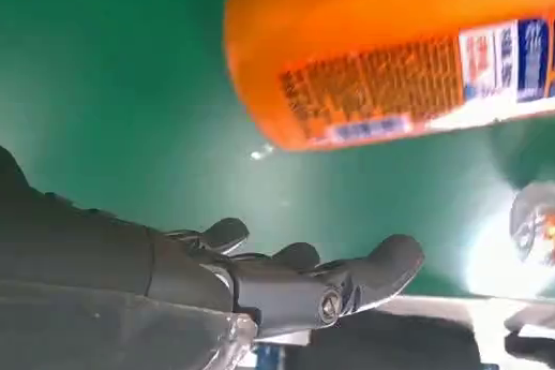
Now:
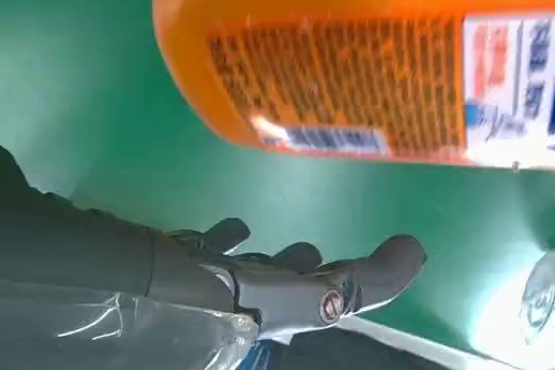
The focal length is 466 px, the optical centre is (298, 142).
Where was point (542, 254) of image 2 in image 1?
[517, 193]
